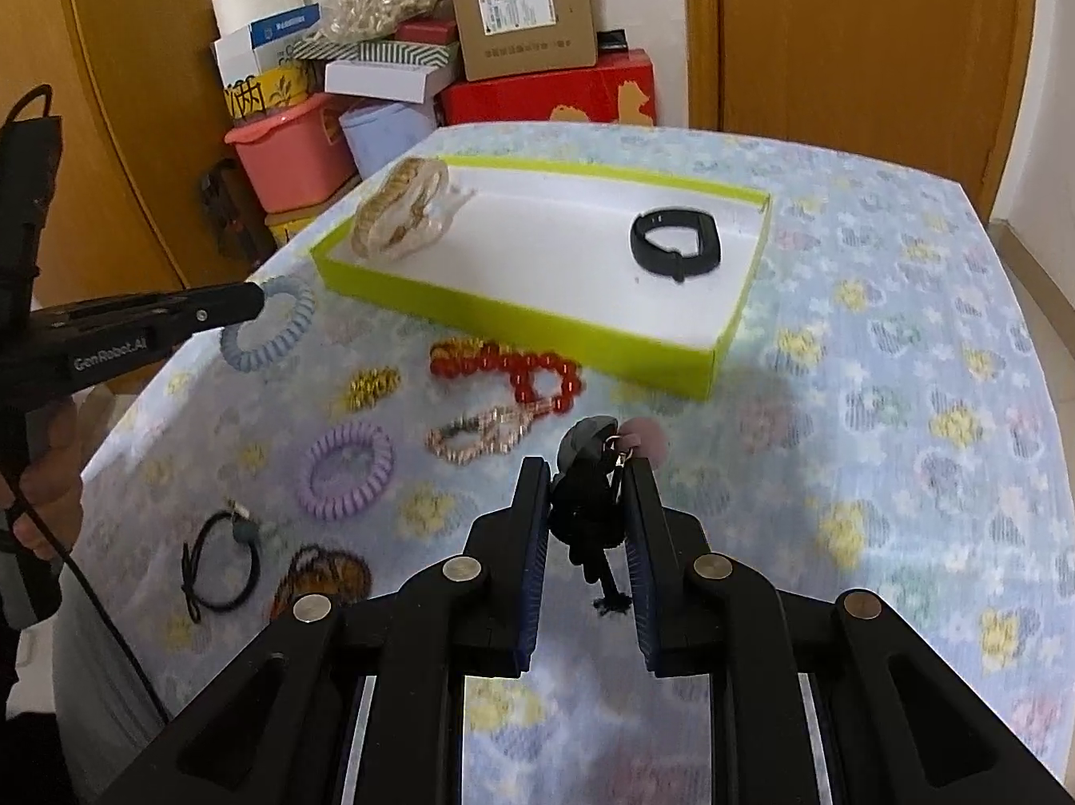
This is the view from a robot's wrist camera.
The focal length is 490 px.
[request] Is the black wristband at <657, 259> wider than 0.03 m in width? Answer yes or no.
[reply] Yes
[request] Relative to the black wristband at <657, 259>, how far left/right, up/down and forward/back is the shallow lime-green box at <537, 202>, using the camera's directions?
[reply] Left 0.079 m / up 0.063 m / forward 0.090 m
